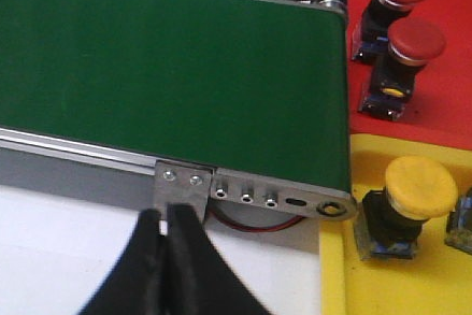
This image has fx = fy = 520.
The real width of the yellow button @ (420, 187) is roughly 4 cm.
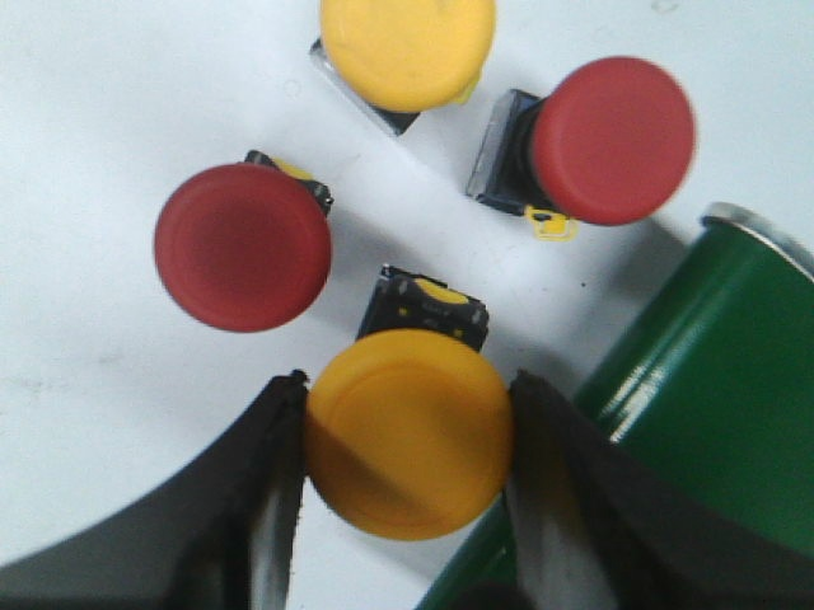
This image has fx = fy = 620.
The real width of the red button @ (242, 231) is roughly 4 cm.
